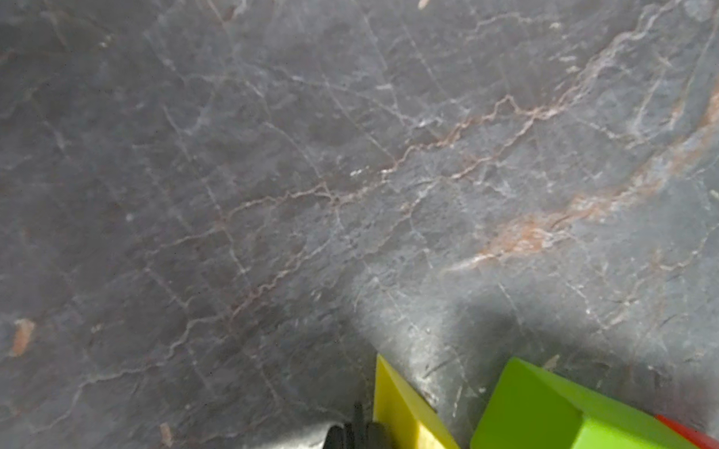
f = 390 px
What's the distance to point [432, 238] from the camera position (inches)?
About 4.1 in
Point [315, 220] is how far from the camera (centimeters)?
About 9.7 cm
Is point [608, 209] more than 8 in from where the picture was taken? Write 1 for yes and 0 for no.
0
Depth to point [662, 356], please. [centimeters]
About 12.9 cm
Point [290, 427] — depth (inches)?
About 4.0 in
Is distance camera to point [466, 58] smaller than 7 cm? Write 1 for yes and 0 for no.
0
